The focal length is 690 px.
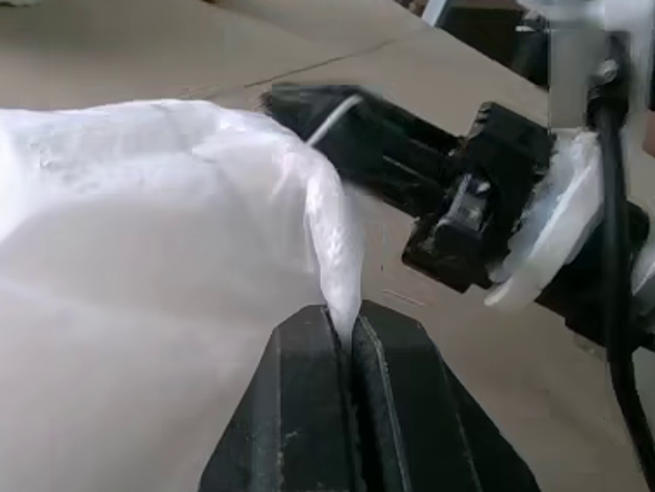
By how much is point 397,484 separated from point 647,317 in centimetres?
18.1

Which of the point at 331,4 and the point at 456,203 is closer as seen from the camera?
the point at 456,203

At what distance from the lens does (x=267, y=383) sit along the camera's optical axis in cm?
7.1

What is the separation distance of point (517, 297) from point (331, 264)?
0.13 m

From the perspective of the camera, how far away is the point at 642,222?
0.716ft

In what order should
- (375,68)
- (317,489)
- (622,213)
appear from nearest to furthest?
(317,489)
(622,213)
(375,68)

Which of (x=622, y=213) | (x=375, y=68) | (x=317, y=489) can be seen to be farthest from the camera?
(x=375, y=68)

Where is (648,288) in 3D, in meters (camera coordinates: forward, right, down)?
(0.214, 0.097, 0.013)

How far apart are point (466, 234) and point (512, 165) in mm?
26

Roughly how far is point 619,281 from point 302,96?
111 millimetres

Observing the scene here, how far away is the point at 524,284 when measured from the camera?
20.5 centimetres

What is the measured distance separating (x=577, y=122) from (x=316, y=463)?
0.17 meters

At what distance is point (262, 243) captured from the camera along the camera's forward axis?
0.366ft

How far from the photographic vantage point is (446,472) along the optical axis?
0.204 feet

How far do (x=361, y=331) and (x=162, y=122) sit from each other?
2.31 inches

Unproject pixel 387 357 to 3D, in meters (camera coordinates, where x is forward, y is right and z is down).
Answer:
(0.074, 0.006, 0.012)

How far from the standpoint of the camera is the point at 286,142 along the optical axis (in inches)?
4.42

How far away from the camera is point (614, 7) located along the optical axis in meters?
0.19

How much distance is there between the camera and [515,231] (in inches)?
8.04

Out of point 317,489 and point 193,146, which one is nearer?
point 317,489

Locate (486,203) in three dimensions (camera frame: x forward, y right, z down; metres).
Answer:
(0.202, 0.045, -0.012)

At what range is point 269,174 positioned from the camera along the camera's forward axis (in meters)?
0.11

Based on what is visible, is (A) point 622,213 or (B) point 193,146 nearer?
(B) point 193,146
